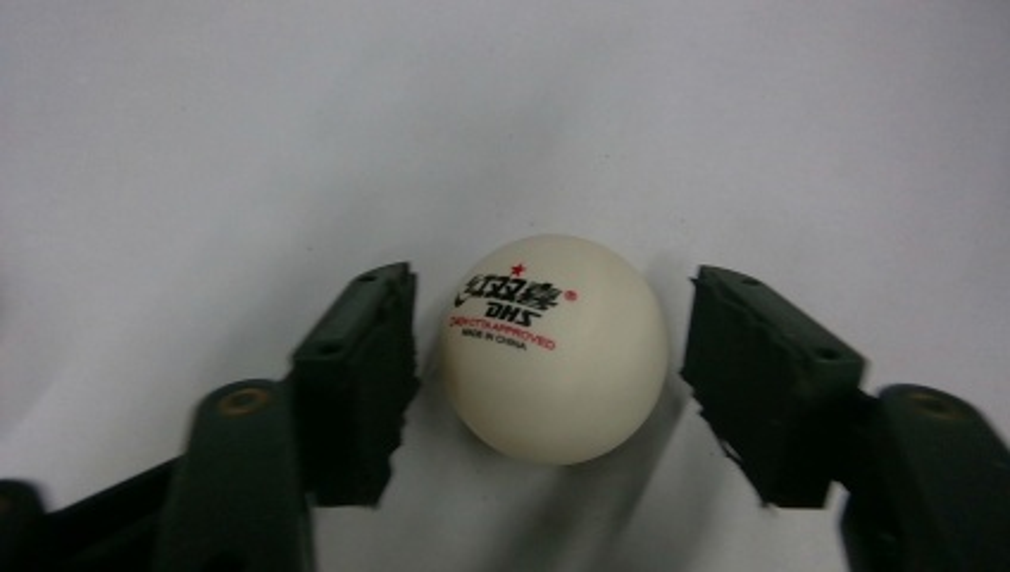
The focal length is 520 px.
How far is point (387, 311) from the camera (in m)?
0.08
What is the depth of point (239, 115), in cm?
13.1
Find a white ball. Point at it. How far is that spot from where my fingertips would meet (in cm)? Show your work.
Where the fingertips would meet: at (549, 320), depth ≈ 11.4 cm
White ball: at (556, 346), depth ≈ 7.5 cm
Ahead = object depth - fingertip depth = 7.5 - 11.4 = -3.9 cm
Right of the fingertips ≈ -0.2 cm
Down from the fingertips ≈ 0.1 cm
Straight-line distance = √(ahead² + right² + down²) = √((-3.9)² + (-0.2)² + 0.1²) = 3.9 cm
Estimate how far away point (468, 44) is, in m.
0.14
